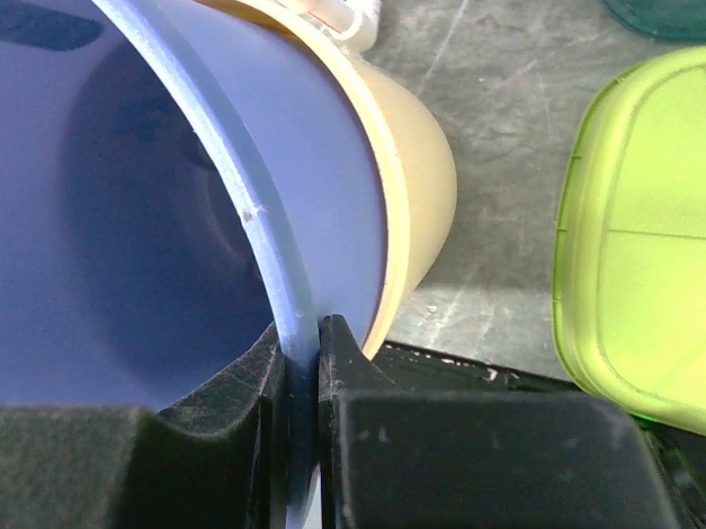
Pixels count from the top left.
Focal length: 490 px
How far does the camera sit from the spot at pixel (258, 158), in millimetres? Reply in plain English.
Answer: Along the camera's viewing axis, the spot at pixel (258, 158) is 107 mm out.
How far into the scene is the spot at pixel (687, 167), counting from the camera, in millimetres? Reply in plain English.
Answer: In camera coordinates, the spot at pixel (687, 167) has a depth of 305 mm.
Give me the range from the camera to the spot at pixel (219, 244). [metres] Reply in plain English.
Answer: The spot at pixel (219, 244) lies at roughly 0.312 m from the camera.
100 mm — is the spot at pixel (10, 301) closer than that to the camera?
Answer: no
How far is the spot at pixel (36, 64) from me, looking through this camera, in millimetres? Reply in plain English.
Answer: Relative to the camera, the spot at pixel (36, 64) sits at a depth of 203 mm.
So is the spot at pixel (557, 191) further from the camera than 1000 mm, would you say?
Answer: no
